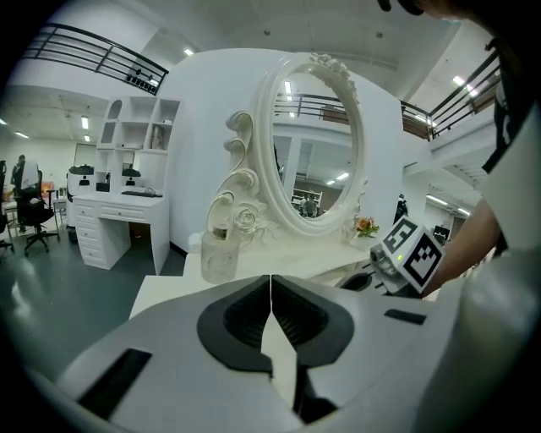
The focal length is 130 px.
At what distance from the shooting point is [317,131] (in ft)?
8.502

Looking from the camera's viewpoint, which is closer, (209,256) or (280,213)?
(209,256)

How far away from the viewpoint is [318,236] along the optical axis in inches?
16.73

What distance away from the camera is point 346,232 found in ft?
1.721

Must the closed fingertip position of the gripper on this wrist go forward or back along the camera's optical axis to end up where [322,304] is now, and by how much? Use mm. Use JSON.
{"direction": "back", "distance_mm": 51}

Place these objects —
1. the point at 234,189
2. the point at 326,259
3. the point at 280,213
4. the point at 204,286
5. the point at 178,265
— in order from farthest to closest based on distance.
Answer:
the point at 178,265 → the point at 326,259 → the point at 280,213 → the point at 234,189 → the point at 204,286

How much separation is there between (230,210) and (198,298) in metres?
0.218

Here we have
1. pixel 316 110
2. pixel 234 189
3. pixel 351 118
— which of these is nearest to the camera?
pixel 234 189

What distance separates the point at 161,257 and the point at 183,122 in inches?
61.70

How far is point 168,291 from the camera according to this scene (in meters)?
0.224

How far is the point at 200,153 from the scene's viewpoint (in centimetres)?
117.0

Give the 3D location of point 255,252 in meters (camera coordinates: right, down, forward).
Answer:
(-0.038, 0.102, 0.333)

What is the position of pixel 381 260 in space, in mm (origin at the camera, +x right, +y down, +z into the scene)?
(172, 70, 153)

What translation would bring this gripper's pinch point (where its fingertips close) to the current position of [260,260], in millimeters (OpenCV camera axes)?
(-30, 59, 194)

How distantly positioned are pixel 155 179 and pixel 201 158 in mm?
741

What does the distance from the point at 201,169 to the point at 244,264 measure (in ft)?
4.128

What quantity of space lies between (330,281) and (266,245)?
27.3 centimetres

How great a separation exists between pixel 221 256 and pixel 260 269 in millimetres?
111

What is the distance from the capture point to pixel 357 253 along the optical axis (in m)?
0.463

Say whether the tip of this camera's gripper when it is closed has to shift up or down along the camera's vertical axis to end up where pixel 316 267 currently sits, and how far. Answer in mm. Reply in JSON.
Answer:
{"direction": "down", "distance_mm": 87}

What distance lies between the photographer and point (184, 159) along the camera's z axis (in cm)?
119.9

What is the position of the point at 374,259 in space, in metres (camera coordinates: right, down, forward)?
(0.169, 0.073, 0.167)

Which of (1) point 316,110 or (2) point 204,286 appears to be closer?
(2) point 204,286

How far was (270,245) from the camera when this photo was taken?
352mm

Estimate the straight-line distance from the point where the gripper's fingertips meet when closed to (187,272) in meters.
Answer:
0.189

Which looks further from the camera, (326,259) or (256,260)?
(326,259)

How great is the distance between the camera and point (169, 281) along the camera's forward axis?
25.3cm
